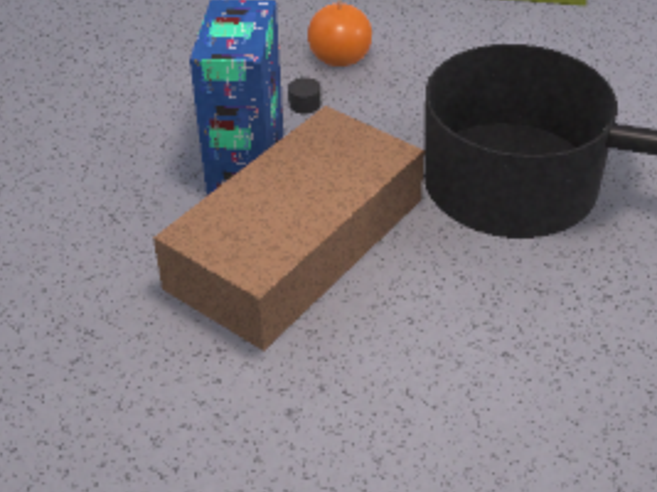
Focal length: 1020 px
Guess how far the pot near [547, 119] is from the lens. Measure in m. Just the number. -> 0.985
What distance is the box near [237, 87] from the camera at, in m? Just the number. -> 0.850
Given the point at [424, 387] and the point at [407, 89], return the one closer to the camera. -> point at [424, 387]
